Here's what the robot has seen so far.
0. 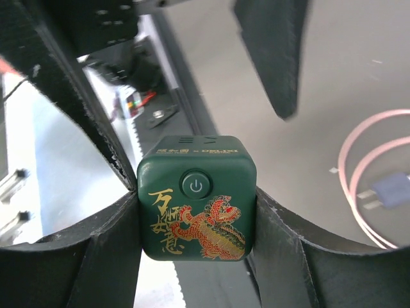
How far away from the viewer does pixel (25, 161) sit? 69.5 cm.
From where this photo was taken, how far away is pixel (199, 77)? 44.0 cm.
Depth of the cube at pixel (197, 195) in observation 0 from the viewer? 11.6 cm.
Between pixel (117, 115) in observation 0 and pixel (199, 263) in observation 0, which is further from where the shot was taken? Pixel (117, 115) in observation 0.
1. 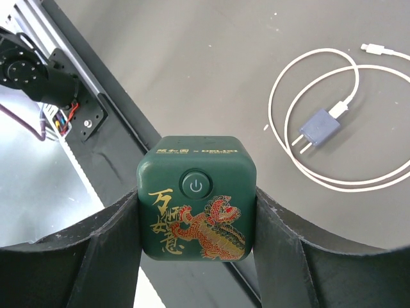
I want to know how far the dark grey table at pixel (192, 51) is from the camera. 36.2 cm.
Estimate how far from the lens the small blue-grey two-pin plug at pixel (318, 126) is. 26.1 cm.
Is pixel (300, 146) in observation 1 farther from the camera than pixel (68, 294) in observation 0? Yes.
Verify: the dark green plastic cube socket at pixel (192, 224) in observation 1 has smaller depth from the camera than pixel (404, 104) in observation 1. Yes.
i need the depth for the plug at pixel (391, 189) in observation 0 25.5 cm.
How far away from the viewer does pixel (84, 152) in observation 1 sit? 44.1 cm.
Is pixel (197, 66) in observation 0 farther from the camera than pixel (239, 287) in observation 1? Yes.
